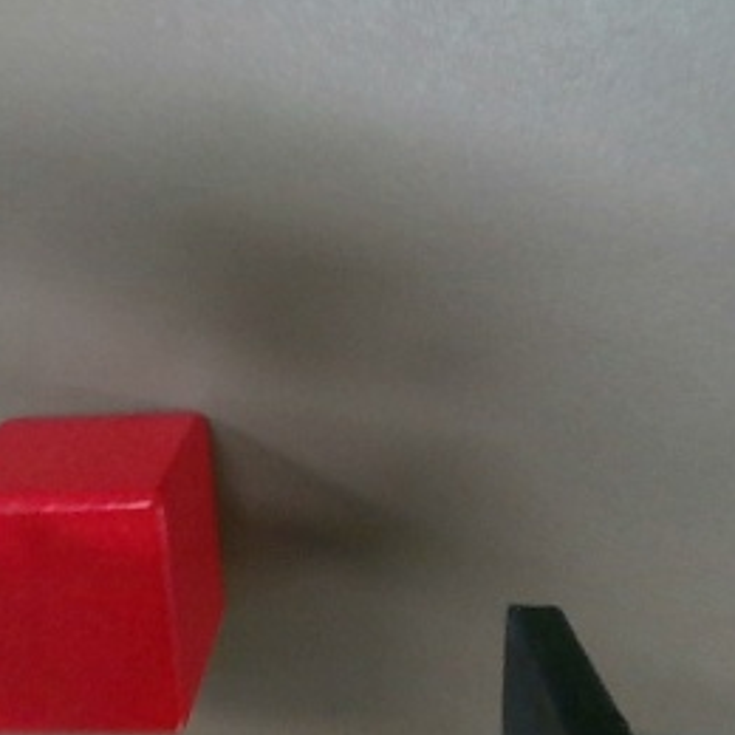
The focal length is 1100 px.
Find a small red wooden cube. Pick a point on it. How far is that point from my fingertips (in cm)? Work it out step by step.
Where the fingertips would meet: pixel (186, 630), depth ≈ 16.4 cm
Small red wooden cube: pixel (69, 569), depth ≈ 20.6 cm
Forward = object depth − fingertip depth = 20.6 − 16.4 = 4.2 cm
Right of the fingertips ≈ -2.5 cm
Down from the fingertips ≈ 0.4 cm
Straight-line distance = √(forward² + right² + down²) = √(4.2² + (-2.5)² + 0.4²) = 4.9 cm
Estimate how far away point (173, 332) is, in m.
0.245
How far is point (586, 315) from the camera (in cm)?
23.4
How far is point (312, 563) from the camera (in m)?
0.250
